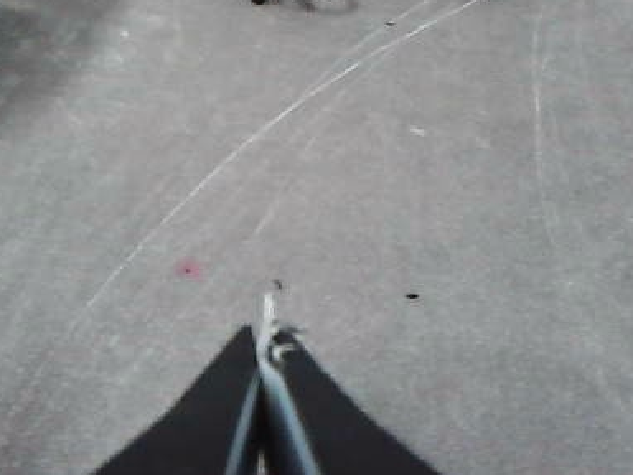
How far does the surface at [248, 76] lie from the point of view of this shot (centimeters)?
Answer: 40.8 centimetres
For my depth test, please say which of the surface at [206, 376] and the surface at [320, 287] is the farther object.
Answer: The surface at [320, 287]
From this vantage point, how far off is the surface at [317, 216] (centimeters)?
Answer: 32.4 centimetres
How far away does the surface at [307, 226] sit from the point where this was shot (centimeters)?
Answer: 31.8 centimetres
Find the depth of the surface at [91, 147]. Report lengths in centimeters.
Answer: 34.3 centimetres
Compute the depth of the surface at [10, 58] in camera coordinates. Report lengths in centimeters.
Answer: 39.6 centimetres
